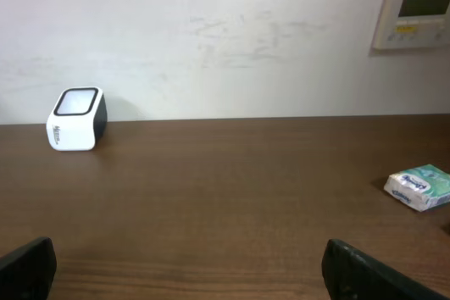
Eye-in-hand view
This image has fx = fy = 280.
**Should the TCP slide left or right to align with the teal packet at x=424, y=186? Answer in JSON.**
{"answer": "right"}

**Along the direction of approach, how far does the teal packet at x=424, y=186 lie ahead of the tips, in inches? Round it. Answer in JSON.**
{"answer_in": 9}

